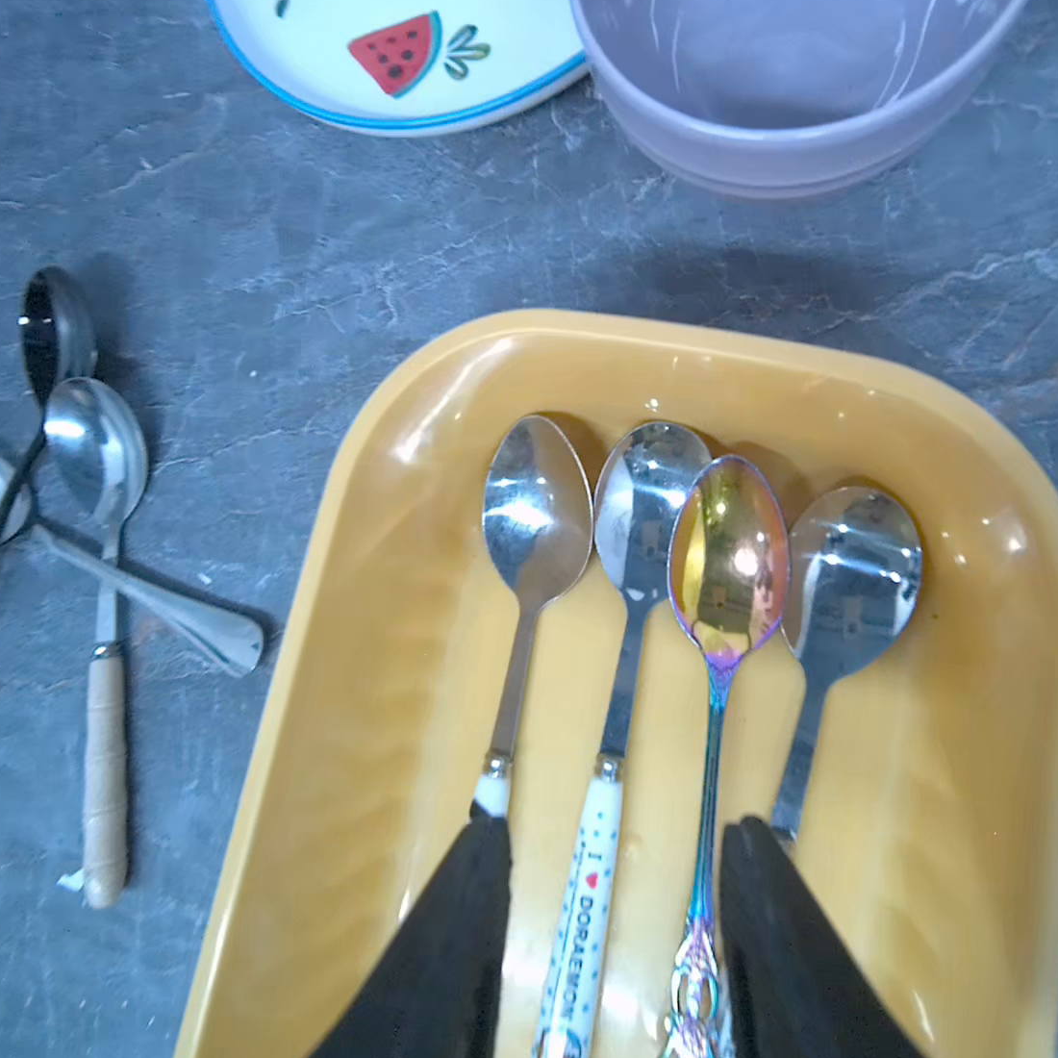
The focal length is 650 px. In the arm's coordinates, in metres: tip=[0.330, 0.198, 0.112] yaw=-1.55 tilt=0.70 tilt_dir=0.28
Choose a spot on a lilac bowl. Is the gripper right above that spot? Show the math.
Lilac bowl: at (789, 38)
Where the gripper would land: (684, 744)
Offset right in the image ~ 0.037 m
Offset up in the image ~ 0.198 m
Image right, in the arm's axes = (cos(yaw), sin(yaw)) = (cos(-1.55), sin(-1.55)) = (0.021, -1.000)
Image up, in the arm's axes = (-sin(yaw), cos(yaw)) = (1.000, 0.021)
Move = offset right * image right + offset up * image up = 0.037 * (0.021, -1.000) + 0.198 * (1.000, 0.021) = (0.199, -0.033) m
New position = tip + move = (0.330, 0.198) + (0.199, -0.033) = (0.529, 0.165) m
Length of the move = sqrt(0.199**2 + (-0.033)**2) = 0.202 m
Lined up (within 0.02 m)? 0.202 >= 0.02, so no
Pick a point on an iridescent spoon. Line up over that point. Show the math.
Iridescent spoon: at (731, 564)
Where the gripper would land: (684, 744)
Offset right in the image ~ 0.015 m
Offset up in the image ~ 0.047 m
Image right, in the arm's axes = (cos(yaw), sin(yaw)) = (cos(-1.55), sin(-1.55)) = (0.021, -1.000)
Image up, in the arm's axes = (-sin(yaw), cos(yaw)) = (1.000, 0.021)
Move = offset right * image right + offset up * image up = 0.015 * (0.021, -1.000) + 0.047 * (1.000, 0.021) = (0.047, -0.014) m
New position = tip + move = (0.330, 0.198) + (0.047, -0.014) = (0.377, 0.184) m
Length of the move = sqrt(0.047**2 + (-0.014)**2) = 0.049 m
Already lined up (within 0.02 m)? 0.049 >= 0.02, so no
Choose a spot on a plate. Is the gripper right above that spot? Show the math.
Plate: at (936, 856)
Where the gripper would land: (684, 744)
Offset right in the image ~ 0.063 m
Offset up in the image ~ -0.019 m
Image right, in the arm's axes = (cos(yaw), sin(yaw)) = (cos(-1.55), sin(-1.55)) = (0.021, -1.000)
Image up, in the arm's axes = (-sin(yaw), cos(yaw)) = (1.000, 0.021)
Move = offset right * image right + offset up * image up = 0.063 * (0.021, -1.000) + (-0.019) * (1.000, 0.021) = (-0.018, -0.063) m
New position = tip + move = (0.330, 0.198) + (-0.018, -0.063) = (0.312, 0.135) m
Length of the move = sqrt((-0.018)**2 + (-0.063)**2) = 0.066 m
Lined up (within 0.02 m)? 0.066 >= 0.02, so no
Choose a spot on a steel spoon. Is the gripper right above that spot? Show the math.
Steel spoon: at (539, 507)
Where the gripper would land: (684, 744)
Offset right in the image ~ -0.040 m
Offset up in the image ~ 0.063 m
Image right, in the arm's axes = (cos(yaw), sin(yaw)) = (cos(-1.55), sin(-1.55)) = (0.021, -1.000)
Image up, in the arm's axes = (-sin(yaw), cos(yaw)) = (1.000, 0.021)
Move = offset right * image right + offset up * image up = -0.040 * (0.021, -1.000) + 0.063 * (1.000, 0.021) = (0.062, 0.041) m
New position = tip + move = (0.330, 0.198) + (0.062, 0.041) = (0.392, 0.239) m
Length of the move = sqrt(0.062**2 + 0.041**2) = 0.074 m
Lined up (within 0.02 m)? 0.074 >= 0.02, so no
